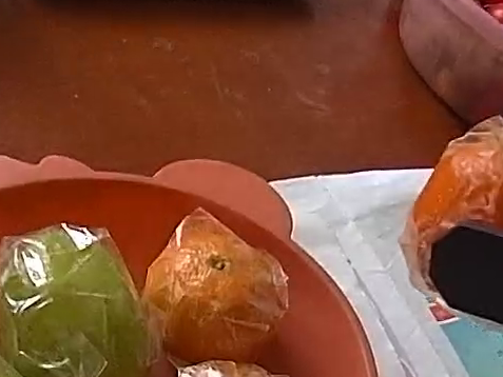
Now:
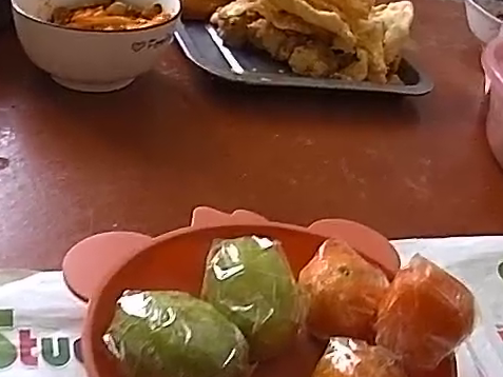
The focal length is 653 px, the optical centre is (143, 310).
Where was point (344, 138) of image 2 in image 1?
[216, 41]
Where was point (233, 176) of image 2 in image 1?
[62, 98]
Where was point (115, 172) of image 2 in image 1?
out of view
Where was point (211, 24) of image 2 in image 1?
out of view
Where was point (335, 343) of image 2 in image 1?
out of view
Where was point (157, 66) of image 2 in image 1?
out of view
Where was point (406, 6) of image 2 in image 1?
out of view
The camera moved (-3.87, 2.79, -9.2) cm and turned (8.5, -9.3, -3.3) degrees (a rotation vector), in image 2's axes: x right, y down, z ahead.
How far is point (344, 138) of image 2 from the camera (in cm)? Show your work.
In image 1: (216, 41)
Lens distortion: too large to triangulate
Depth by eye ≈ 41.1 cm
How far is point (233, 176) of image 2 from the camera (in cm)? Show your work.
In image 1: (62, 98)
Lens distortion: too large to triangulate
Depth by eye ≈ 36.6 cm
